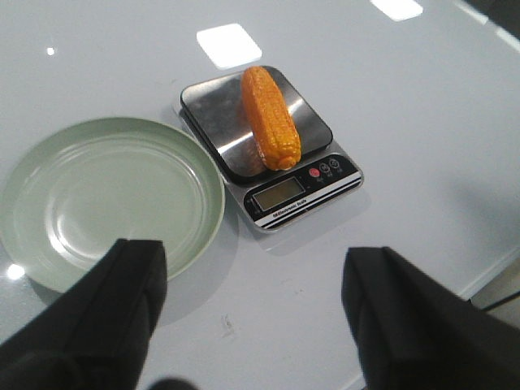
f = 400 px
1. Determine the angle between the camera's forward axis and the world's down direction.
Approximately 35 degrees.
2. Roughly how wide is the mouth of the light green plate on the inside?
Approximately 7 inches.
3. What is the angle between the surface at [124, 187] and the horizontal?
Approximately 1 degree.
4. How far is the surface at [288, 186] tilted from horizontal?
Approximately 4 degrees.
